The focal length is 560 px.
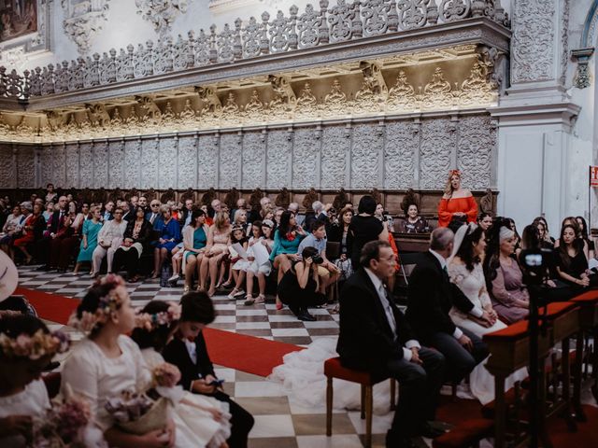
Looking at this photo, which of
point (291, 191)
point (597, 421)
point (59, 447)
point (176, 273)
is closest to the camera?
point (59, 447)

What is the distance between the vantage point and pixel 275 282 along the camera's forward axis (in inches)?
349

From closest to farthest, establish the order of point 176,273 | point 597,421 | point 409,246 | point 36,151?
point 597,421 → point 409,246 → point 176,273 → point 36,151

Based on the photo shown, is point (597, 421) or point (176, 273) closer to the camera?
point (597, 421)

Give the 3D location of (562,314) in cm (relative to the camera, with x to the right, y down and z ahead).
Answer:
(173, 59, 371)

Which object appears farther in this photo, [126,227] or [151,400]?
[126,227]

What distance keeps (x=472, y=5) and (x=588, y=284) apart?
4.62 metres

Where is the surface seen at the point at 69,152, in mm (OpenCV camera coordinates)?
(-7220, -2250, 17719)

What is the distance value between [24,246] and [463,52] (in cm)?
1010

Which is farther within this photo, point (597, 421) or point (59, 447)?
point (597, 421)

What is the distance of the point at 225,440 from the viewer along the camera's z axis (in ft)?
9.29

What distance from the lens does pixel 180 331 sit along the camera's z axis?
9.87 feet

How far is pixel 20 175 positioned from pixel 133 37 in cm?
603

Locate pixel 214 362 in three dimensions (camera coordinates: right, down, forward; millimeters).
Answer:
(-807, 1325, 5375)

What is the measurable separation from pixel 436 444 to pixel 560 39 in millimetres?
8049

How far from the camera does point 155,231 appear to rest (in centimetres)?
1072

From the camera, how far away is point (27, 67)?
68.4 feet

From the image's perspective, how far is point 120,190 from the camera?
15.8m

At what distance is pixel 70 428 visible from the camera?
2035mm

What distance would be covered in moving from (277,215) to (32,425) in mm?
8036

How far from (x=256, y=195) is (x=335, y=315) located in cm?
547

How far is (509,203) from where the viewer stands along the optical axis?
934cm

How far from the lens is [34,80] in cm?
1692
